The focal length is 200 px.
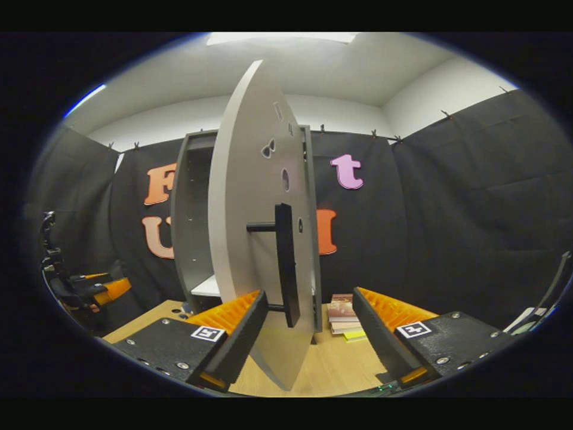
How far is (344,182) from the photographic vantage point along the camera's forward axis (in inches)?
41.49

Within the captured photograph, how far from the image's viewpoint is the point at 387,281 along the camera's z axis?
94.8 centimetres

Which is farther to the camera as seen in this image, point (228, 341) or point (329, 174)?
point (329, 174)

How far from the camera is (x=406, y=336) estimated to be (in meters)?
0.054

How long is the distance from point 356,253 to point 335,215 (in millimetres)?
273

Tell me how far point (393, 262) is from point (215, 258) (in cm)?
111.9

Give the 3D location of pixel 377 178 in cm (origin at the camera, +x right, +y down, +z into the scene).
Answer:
(57.0, -26.5, 108.1)

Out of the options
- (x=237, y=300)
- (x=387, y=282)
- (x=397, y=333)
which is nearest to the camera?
(x=397, y=333)

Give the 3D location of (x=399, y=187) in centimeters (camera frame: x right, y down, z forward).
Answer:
(73.7, -20.9, 107.5)

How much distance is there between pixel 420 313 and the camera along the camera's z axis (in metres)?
0.073

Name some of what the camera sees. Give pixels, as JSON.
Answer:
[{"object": "door", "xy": [253, 197]}]

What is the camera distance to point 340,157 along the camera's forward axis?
108.8 centimetres

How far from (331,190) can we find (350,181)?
0.462 feet

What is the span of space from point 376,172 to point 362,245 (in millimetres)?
538

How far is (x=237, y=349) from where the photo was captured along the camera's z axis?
70 millimetres

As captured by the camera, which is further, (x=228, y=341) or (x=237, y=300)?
(x=237, y=300)

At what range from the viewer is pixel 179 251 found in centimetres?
51.9

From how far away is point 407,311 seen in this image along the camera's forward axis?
0.264 ft
